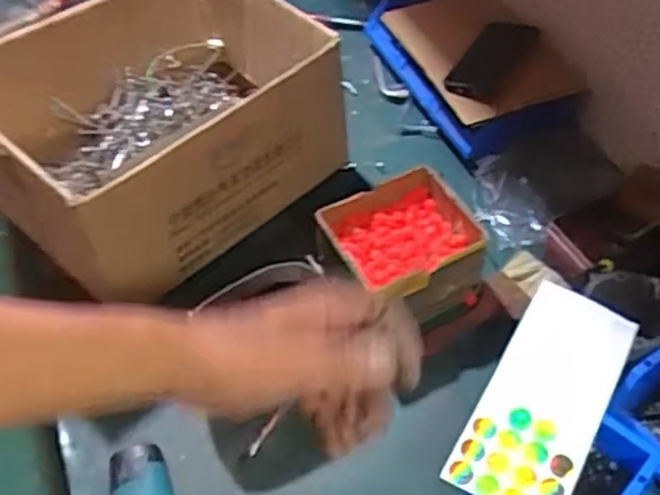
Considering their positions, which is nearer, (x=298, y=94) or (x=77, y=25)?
(x=298, y=94)

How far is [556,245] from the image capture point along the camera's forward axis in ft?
2.855

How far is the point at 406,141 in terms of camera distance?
105.2 cm

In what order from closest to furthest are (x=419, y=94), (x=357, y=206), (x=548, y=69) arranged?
(x=357, y=206)
(x=548, y=69)
(x=419, y=94)

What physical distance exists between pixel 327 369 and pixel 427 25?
77.9 centimetres

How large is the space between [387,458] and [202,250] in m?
0.332

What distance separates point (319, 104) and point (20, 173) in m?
0.346

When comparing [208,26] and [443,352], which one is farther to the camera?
[208,26]

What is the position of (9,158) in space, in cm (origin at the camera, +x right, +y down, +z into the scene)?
(-31.7, -8.9, 77.7)

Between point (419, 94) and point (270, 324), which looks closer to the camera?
point (270, 324)

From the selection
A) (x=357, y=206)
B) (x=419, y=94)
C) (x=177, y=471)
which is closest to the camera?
(x=177, y=471)

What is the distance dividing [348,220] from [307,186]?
0.162m

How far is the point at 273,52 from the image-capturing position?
1.022 metres

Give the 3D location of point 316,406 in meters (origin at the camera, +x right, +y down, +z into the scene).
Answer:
(-0.008, 0.101, 0.476)

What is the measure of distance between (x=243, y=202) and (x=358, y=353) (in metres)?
0.507

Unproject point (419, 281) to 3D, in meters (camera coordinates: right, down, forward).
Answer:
(0.093, 0.034, 0.763)

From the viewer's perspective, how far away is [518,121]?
3.126 feet

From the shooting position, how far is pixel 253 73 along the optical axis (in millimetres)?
1063

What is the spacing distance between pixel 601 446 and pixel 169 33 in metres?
0.751

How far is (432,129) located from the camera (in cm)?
104.7

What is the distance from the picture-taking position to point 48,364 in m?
0.417

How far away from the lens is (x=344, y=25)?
1.234 m

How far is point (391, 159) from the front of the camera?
104.7 cm
